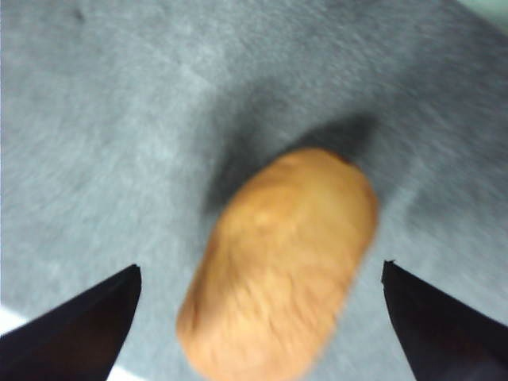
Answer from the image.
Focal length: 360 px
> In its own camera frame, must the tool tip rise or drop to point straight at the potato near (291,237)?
Camera frame says up.
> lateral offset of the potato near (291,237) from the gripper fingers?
0.8 centimeters right, roughly.
